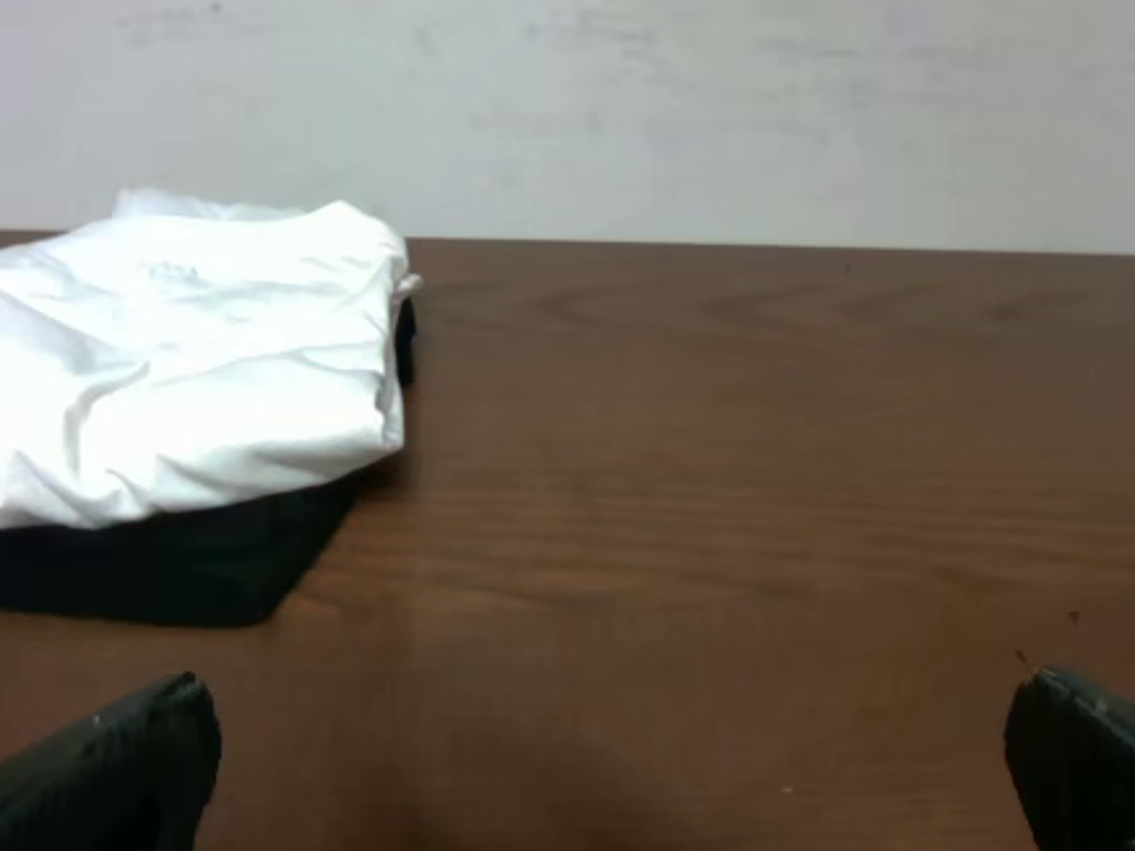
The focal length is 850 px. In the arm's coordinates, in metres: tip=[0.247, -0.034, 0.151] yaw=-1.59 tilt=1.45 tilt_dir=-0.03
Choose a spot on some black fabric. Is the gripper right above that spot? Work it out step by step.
Black fabric: at (191, 568)
Going straight down, the gripper lands: below the image
Error right in the image ≈ -0.141 m
Error up in the image ≈ 0.162 m
Image right, in the arm's axes = (cos(yaw), sin(yaw)) = (cos(-1.59), sin(-1.59)) = (-0.019, -1.000)
Image up, in the arm's axes = (-sin(yaw), cos(yaw)) = (1.000, -0.019)
Move = error right · image right + error up · image up = -0.141 · (-0.019, -1.000) + 0.162 · (1.000, -0.019) = (0.165, 0.138) m
Target = tip + move = (0.247, -0.034) + (0.165, 0.138) = (0.412, 0.104) m
Distance to move = √(0.165² + 0.138²) = 0.215 m
Lined up (within 0.02 m)? 0.215 ≥ 0.02, so no
